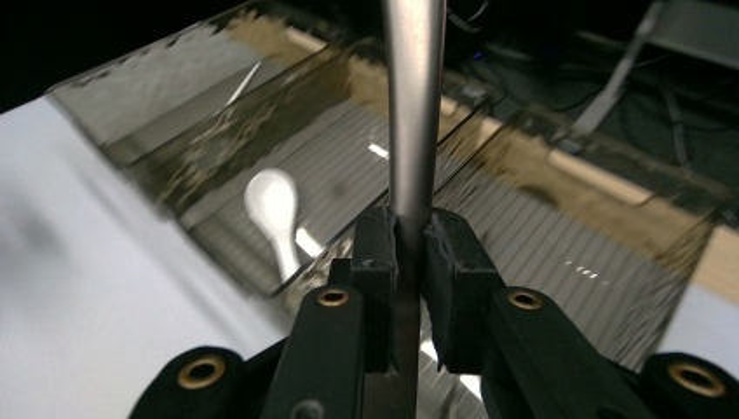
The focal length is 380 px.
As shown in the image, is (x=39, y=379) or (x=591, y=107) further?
(x=591, y=107)

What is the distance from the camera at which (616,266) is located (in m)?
0.308

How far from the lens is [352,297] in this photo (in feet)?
0.221

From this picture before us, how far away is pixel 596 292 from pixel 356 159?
244 millimetres

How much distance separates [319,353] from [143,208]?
1.232 feet

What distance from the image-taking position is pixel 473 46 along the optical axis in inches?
62.91

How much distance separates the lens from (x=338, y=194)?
364 millimetres

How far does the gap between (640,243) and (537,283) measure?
0.100m

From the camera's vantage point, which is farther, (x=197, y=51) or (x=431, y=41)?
(x=197, y=51)

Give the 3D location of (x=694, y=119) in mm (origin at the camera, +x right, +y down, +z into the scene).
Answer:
(1178, -326, 1361)

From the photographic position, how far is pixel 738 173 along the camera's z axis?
1.204 meters

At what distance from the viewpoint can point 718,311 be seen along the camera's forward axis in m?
0.280

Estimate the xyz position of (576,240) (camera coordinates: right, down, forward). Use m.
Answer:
(0.178, 0.026, 0.323)

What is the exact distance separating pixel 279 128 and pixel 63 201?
9.00 inches

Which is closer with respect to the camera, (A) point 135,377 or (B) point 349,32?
(A) point 135,377

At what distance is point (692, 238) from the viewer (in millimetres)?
262

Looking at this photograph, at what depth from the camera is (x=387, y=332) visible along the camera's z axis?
0.239 feet
